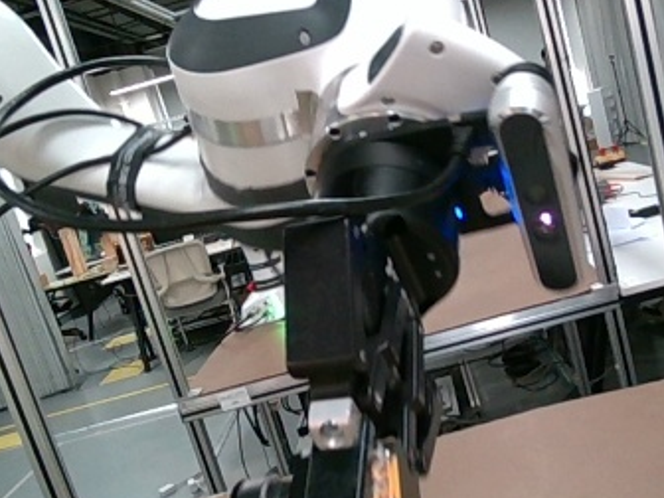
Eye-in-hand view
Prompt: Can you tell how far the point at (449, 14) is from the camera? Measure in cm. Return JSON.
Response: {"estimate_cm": 39.7}

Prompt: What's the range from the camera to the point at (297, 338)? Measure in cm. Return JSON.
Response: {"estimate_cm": 35.7}

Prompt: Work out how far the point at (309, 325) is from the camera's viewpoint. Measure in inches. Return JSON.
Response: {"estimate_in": 13.9}

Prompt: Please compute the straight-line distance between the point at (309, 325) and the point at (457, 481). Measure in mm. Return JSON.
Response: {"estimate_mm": 902}

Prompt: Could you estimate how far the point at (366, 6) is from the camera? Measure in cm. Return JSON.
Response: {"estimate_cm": 39.7}

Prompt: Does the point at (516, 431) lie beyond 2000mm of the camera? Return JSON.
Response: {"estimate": false}

